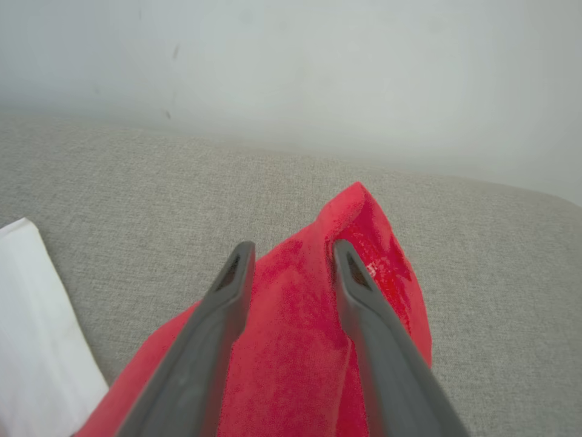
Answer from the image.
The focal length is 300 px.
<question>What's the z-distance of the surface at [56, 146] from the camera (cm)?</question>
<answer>25.2 cm.</answer>
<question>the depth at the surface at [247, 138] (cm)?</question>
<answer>45.0 cm.</answer>
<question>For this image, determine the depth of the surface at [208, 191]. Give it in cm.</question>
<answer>23.9 cm.</answer>
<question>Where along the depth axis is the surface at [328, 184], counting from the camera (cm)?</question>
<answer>26.1 cm.</answer>
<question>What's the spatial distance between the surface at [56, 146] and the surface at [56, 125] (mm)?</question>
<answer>31 mm.</answer>
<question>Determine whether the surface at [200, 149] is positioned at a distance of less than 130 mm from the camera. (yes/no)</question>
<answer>No.</answer>
